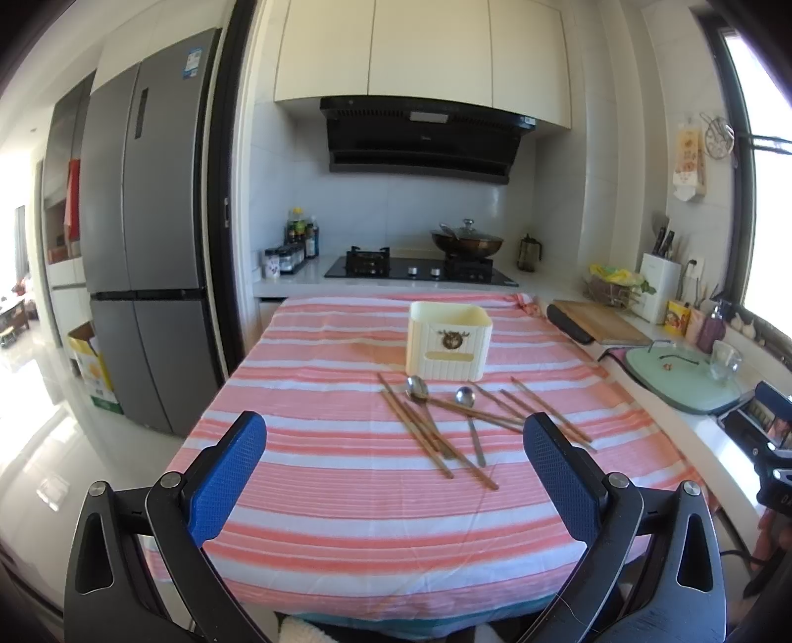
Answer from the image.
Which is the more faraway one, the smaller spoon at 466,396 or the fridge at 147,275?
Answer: That would be the fridge.
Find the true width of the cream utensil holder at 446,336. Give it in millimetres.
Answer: It measures about 160 millimetres.
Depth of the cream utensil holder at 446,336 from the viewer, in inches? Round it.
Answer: Looks like 23 inches.
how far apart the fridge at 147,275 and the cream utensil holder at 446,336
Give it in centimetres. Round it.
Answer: Somewhere around 117 centimetres.
